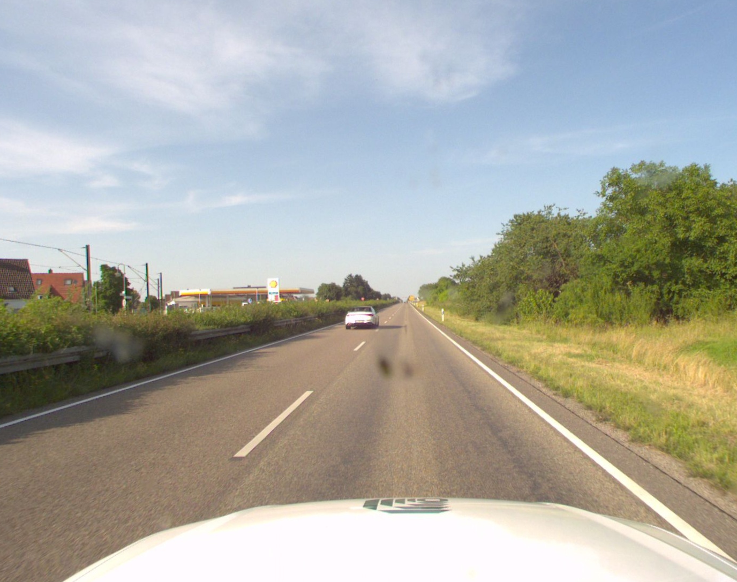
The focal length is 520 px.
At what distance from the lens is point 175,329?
14.5 metres

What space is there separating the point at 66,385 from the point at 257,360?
573cm

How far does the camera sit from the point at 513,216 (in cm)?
5549

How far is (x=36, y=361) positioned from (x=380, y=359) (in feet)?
25.8

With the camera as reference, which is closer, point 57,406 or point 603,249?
point 57,406

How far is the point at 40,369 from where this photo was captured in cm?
945

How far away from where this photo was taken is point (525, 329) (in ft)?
95.0

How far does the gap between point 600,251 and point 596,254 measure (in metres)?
0.24

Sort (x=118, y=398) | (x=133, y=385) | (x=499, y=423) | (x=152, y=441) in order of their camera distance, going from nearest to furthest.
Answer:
(x=152, y=441), (x=499, y=423), (x=118, y=398), (x=133, y=385)

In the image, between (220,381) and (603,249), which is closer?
(220,381)

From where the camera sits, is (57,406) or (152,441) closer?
(152,441)

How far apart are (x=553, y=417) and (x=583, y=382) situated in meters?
3.08

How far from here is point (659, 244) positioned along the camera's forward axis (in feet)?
95.3

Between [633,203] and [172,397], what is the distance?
1460 inches

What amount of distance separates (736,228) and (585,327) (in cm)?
1419

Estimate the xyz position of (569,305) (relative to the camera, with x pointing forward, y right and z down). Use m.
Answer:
(28.46, 11.33, 0.86)

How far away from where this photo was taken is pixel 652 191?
104 ft

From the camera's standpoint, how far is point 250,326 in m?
22.0

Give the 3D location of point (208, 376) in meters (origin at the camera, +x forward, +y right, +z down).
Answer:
(11.69, -3.51, 1.87)

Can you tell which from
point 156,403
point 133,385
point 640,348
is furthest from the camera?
point 640,348

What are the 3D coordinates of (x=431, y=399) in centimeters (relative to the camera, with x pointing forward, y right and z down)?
(816, 103, 171)

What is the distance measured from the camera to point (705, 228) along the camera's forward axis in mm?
29348

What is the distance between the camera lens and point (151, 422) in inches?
278
